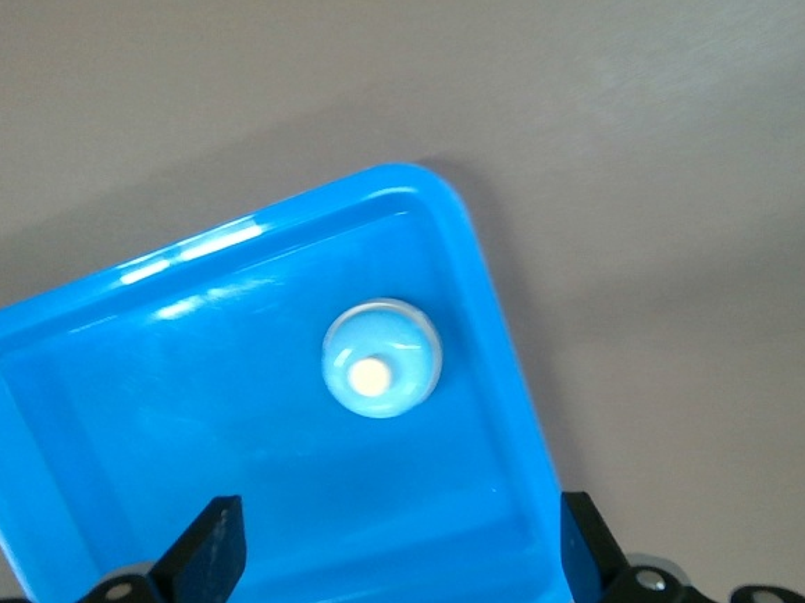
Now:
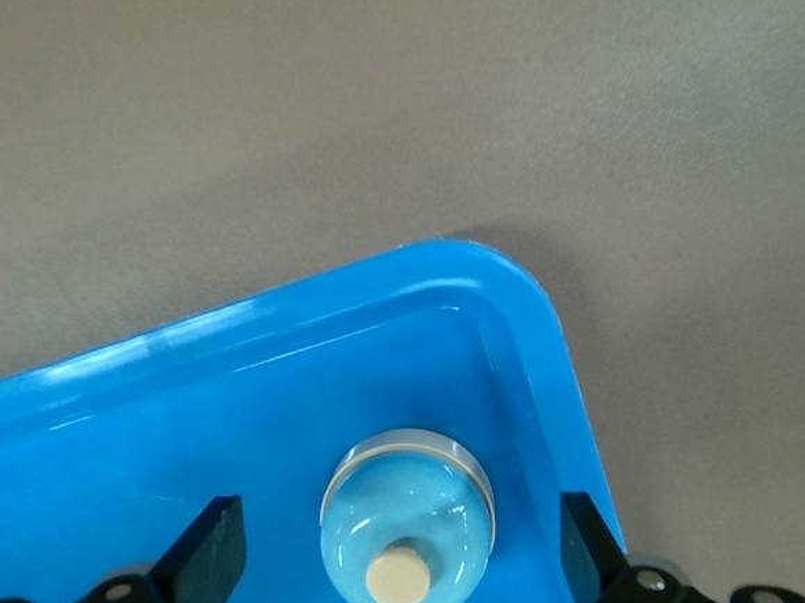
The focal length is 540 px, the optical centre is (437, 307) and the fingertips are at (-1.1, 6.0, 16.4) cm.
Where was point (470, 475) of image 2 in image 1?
[421, 324]
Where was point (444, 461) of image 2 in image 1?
[403, 315]
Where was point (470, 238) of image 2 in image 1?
[417, 166]
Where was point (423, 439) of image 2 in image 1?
[390, 301]
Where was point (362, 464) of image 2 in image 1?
[350, 317]
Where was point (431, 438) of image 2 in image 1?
[395, 301]
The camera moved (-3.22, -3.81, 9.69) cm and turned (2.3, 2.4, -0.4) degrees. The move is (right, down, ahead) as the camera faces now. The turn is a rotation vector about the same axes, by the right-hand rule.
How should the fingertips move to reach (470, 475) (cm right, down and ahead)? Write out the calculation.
Same point in image 1: (421, 324)
Lens distortion: small
With the camera's turn undone = (421, 324) rotated by (-2.3, -2.4, 0.4) degrees = (398, 346)
Shift in y = 346 - 475 = -129 px
Pixels from centre = 346 - 307 = 39 px
Depth = (focal length * move down - pixels from centre * move ahead) / shift = (540 * (-3.81) - 39 * 9.69) / (-129) = (-2057.4 - 377.91) / (-129) = -2435.31 / (-129) = 18.9 cm
Right of the camera = (x - centre x) * depth / focal length = (470 - 437) * 18.9 / 540 = 1.2 cm
Down from the camera = (y - centre y) * depth / focal length = (475 - 307) * 18.9 / 540 = 5.9 cm
From the fingertips = (right, down, depth) - fingertips = (1.2, 5.9, 18.9) - (-1.1, 6.0, 16.4) = (2.3, -0.1, 2.5) cm
Would the fingertips close on that exact spot? no
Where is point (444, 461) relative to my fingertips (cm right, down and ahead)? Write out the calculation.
Same point in image 1: (403, 315)
Lens distortion: small
With the camera's turn undone = (403, 315) rotated by (-2.3, -2.4, 0.4) degrees = (380, 336)
Shift in y = 336 - 461 = -125 px
Pixels from centre = 336 - 307 = 29 px
Depth = (focal length * move down - pixels from centre * move ahead) / shift = (540 * (-3.81) - 29 * 9.69) / (-125) = (-2057.4 - 281.01) / (-125) = -2338.41 / (-125) = 18.7 cm
Right of the camera = (x - centre x) * depth / focal length = (444 - 437) * 18.7 / 540 = 0.2 cm
Down from the camera = (y - centre y) * depth / focal length = (461 - 307) * 18.7 / 540 = 5.3 cm
From the fingertips = (right, down, depth) - fingertips = (0.2, 5.3, 18.7) - (-1.1, 6.0, 16.4) = (1.3, -0.7, 2.3) cm
Would the fingertips close on that exact spot? no
